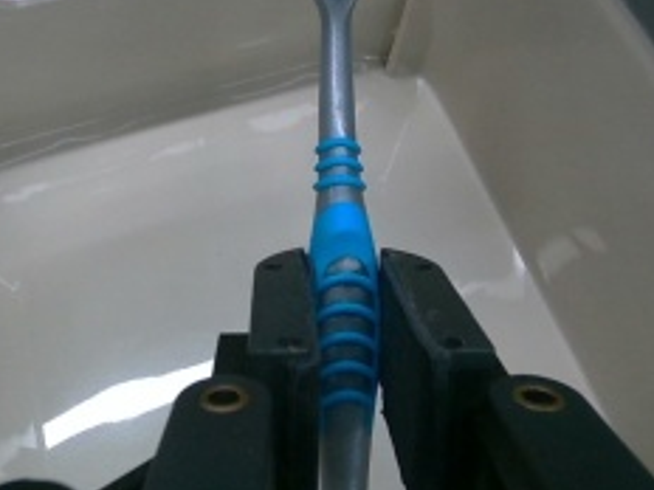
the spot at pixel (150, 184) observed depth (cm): 18.9
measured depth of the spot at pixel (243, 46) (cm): 19.2
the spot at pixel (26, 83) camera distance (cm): 17.1
